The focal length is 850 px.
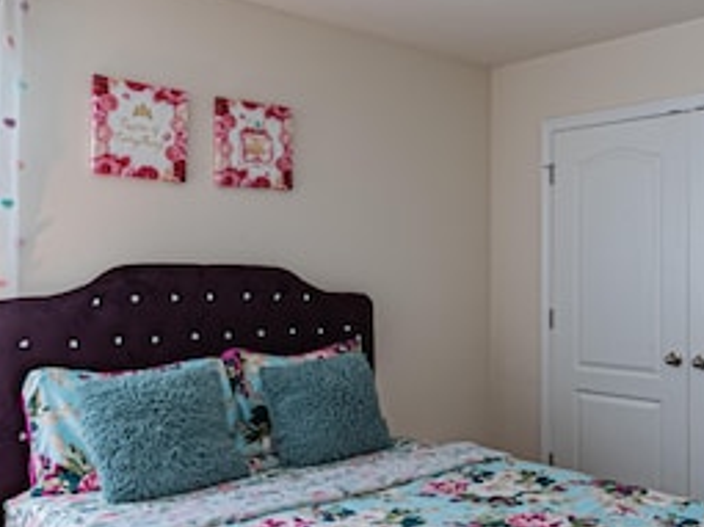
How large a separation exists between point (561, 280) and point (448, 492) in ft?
6.07

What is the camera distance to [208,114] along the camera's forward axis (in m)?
3.46

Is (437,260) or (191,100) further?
(437,260)

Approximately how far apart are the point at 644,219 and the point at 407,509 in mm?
2019

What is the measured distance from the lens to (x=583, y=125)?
4.07 meters

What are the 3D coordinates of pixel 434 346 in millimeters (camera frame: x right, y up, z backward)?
(433, -418, -4263)

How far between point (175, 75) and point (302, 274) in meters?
0.98

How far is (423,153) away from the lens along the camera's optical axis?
166 inches

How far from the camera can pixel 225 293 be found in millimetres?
3404

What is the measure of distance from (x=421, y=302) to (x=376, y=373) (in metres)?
0.44

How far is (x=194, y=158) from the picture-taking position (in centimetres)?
342

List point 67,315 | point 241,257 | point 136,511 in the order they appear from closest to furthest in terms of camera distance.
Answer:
1. point 136,511
2. point 67,315
3. point 241,257

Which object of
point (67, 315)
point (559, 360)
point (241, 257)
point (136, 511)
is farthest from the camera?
point (559, 360)

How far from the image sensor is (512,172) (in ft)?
14.6

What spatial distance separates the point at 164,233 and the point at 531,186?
1948 millimetres

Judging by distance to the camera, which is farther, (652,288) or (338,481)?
(652,288)

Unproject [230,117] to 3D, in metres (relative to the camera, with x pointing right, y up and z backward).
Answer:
(-0.47, 0.59, -3.50)

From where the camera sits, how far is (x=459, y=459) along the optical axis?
9.84 ft

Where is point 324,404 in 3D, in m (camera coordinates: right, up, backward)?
(-0.09, -0.51, -3.07)

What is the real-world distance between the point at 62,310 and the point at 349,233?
4.45 ft

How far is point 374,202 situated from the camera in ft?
13.1

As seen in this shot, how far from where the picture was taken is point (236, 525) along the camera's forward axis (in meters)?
2.32

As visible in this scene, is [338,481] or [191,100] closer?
[338,481]
